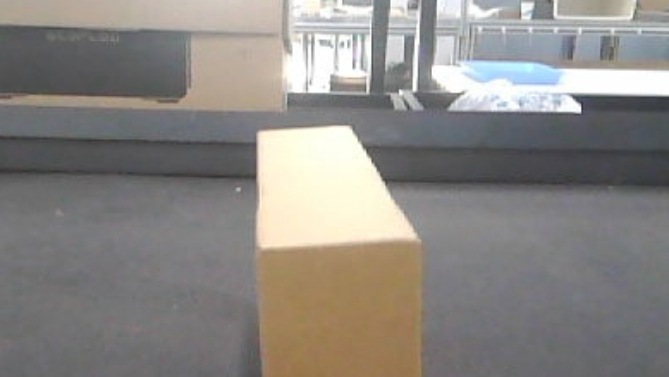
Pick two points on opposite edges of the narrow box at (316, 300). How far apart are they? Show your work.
Physical size ≈ 5.5 cm
Edges: (258, 301), (422, 299)
Size in the image = √((422 − 258)² + (301 − 299)²) = 164 px
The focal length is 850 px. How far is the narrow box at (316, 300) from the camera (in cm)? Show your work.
Depth = focal length × physical size / size in the image = 850 × 5.5 / 164 = 28.5 cm
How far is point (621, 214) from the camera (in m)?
0.866
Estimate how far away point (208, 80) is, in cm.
100.6
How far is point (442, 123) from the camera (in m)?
0.985
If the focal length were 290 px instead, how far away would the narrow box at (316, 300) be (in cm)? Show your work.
Depth = focal length × physical size / size in the image = 290 × 5.5 / 164 = 9.7 cm
